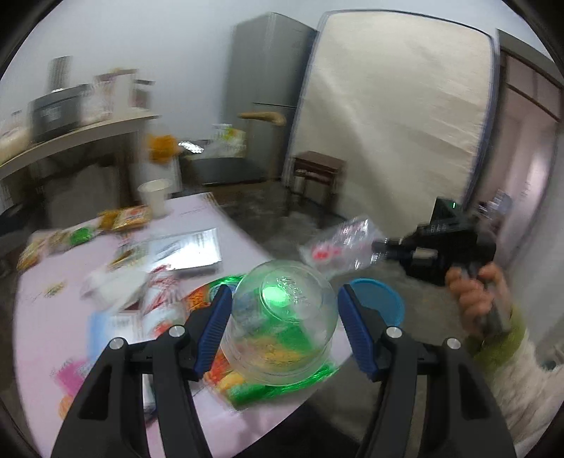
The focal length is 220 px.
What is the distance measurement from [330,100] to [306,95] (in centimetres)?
25.9

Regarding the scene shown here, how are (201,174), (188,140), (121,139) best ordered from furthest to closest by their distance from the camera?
(188,140) > (121,139) > (201,174)

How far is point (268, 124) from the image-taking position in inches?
66.48

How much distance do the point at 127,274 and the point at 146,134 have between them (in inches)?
23.76

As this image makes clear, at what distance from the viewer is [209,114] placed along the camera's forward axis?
1846 millimetres

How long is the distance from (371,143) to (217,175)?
41.34 inches

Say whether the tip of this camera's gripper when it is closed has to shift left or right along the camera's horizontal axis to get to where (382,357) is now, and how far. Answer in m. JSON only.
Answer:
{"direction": "right", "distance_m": 0.037}

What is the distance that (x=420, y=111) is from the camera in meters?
1.008

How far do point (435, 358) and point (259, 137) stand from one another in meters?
1.909

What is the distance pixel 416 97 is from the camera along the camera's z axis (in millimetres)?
988

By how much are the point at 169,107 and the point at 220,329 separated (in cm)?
217.3

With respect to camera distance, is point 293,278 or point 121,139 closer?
point 293,278

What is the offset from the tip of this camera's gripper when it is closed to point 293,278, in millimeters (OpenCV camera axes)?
(8, -9, 4)

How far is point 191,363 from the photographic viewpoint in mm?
62

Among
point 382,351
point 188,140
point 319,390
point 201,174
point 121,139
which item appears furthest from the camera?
point 188,140

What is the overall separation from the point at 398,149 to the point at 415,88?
0.467m

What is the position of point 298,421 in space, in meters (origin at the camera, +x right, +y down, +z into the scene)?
(0.054, 0.595, 0.507)

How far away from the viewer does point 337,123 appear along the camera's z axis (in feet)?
4.730

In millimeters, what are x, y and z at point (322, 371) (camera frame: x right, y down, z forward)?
(46, 154, 210)

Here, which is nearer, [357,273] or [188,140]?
[357,273]

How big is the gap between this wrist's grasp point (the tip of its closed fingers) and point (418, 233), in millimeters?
200

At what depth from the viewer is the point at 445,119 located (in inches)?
36.01

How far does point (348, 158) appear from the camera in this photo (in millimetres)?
1465

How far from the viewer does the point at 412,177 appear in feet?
3.920

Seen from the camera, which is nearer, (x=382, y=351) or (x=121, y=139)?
(x=382, y=351)

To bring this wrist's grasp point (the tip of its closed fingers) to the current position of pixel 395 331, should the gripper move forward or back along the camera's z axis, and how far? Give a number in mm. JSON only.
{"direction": "back", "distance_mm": 58}

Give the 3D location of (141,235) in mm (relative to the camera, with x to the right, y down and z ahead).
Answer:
(-330, -3, 433)
